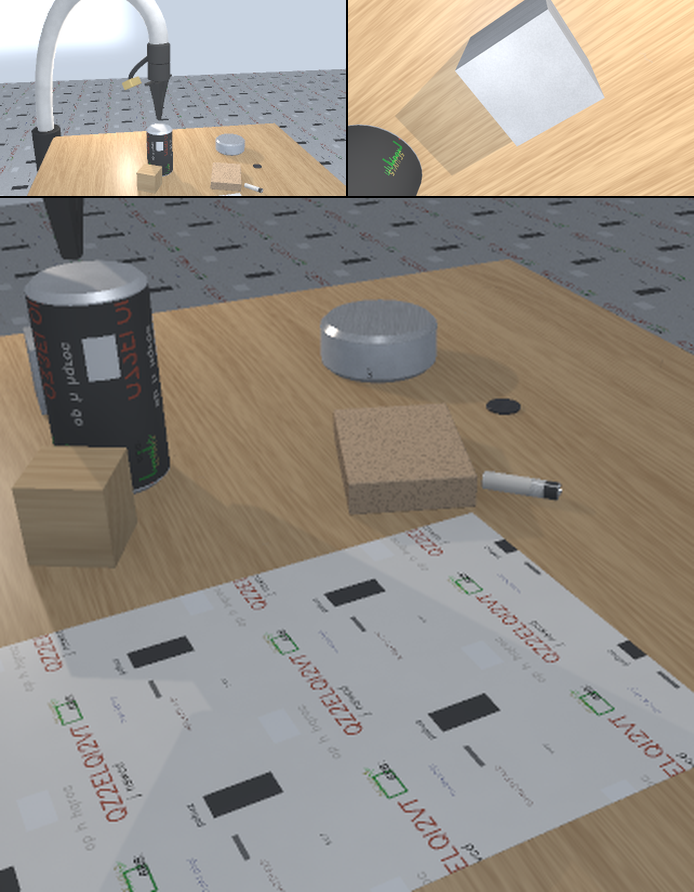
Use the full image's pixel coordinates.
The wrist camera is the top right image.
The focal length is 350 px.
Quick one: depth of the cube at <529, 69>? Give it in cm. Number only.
14.8
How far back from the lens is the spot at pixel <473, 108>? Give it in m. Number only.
0.210
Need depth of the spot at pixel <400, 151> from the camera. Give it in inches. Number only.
8.2
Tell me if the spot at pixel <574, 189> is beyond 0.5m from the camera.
no
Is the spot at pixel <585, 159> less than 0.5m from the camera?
yes
